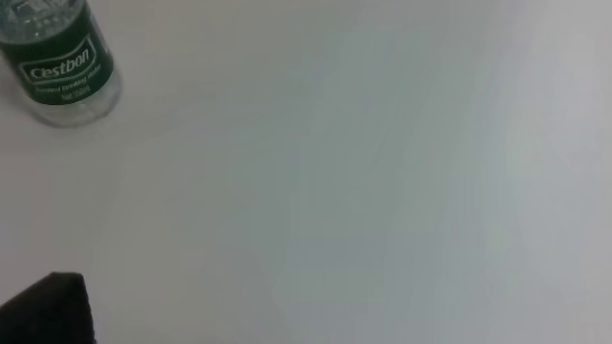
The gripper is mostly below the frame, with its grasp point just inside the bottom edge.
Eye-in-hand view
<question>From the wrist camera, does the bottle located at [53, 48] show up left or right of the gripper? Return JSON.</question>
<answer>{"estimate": "left"}</answer>
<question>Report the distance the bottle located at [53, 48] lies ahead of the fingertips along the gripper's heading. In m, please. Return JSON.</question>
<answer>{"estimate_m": 0.185}</answer>
